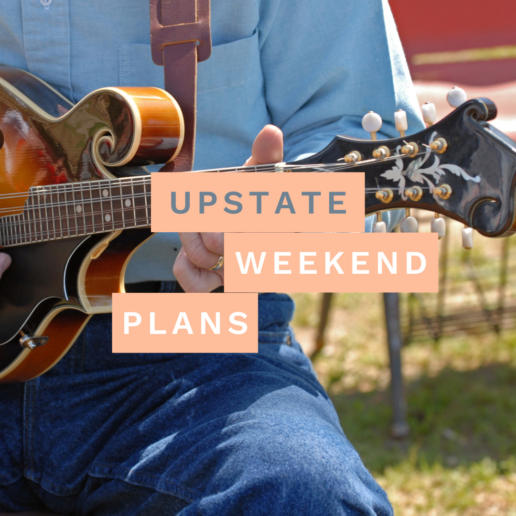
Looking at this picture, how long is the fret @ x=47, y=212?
0.042 metres.

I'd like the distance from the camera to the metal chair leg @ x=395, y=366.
1.245 metres.

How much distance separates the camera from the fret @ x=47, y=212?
0.707 metres.

